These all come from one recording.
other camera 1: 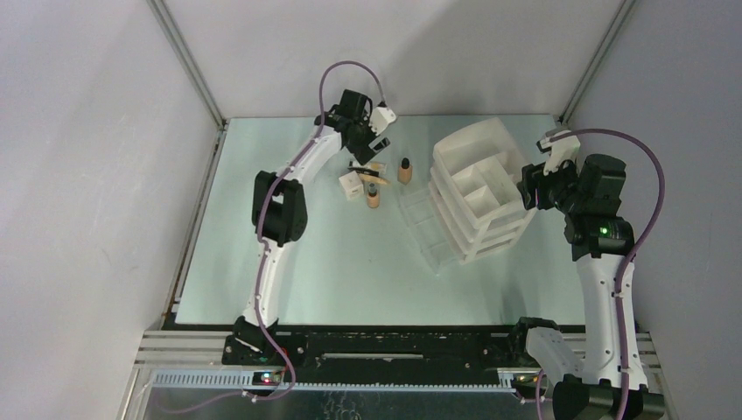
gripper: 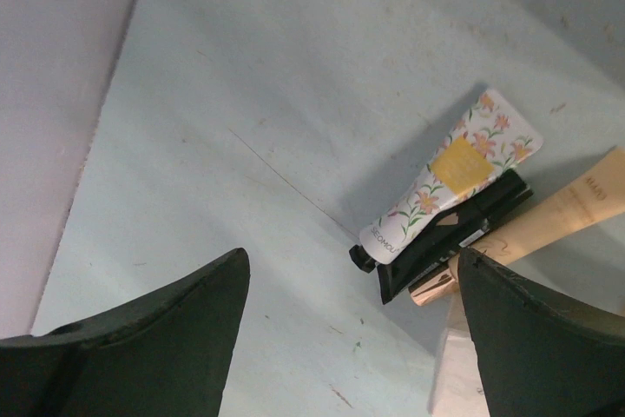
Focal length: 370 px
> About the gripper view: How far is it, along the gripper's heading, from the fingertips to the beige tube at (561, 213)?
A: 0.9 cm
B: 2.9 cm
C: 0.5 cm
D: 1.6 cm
B
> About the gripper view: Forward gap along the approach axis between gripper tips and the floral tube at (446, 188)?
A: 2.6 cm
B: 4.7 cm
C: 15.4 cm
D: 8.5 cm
B
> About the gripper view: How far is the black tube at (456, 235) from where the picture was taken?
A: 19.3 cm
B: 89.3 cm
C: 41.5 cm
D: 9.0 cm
A
